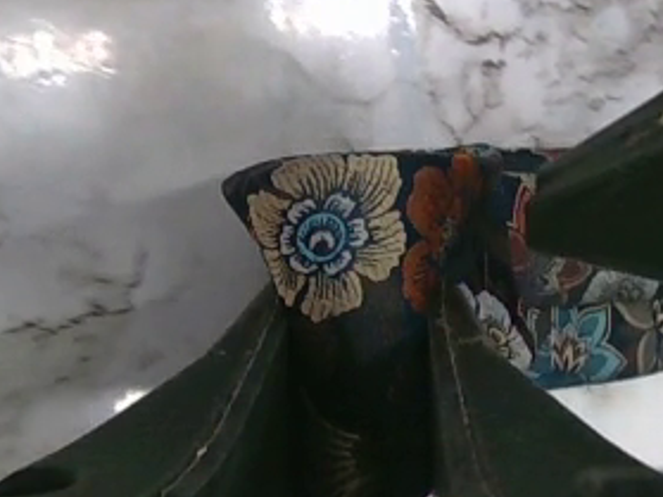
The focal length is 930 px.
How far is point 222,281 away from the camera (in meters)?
0.194

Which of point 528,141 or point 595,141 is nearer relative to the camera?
point 595,141

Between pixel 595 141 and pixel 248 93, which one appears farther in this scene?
pixel 248 93

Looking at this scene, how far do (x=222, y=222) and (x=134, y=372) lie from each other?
0.034 m

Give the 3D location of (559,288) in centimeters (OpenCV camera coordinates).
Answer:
(4.7, 0.8, 19.1)

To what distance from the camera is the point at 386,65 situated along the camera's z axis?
21.2cm

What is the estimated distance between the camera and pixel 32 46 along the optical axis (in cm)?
17.3

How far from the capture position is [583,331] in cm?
19.8

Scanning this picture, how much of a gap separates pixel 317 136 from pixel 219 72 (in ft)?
0.086

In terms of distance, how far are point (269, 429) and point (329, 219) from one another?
0.027 metres

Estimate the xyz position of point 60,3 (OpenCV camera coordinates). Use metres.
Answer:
(-0.050, -0.046, 0.175)

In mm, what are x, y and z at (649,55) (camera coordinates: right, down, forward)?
(91, -55, 257)

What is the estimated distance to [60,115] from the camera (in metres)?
0.176

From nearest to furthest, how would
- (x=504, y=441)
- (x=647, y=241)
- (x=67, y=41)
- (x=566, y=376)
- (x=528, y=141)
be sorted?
(x=504, y=441)
(x=647, y=241)
(x=67, y=41)
(x=566, y=376)
(x=528, y=141)

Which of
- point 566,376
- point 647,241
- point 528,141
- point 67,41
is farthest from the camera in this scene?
point 528,141

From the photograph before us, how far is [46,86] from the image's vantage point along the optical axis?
0.174 metres

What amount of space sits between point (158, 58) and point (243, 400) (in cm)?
10.4

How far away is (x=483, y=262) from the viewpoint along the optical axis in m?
0.157

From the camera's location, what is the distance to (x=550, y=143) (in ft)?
0.782

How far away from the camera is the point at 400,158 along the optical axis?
0.404ft

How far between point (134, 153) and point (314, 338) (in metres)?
0.078

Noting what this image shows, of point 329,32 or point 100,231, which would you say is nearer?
point 100,231
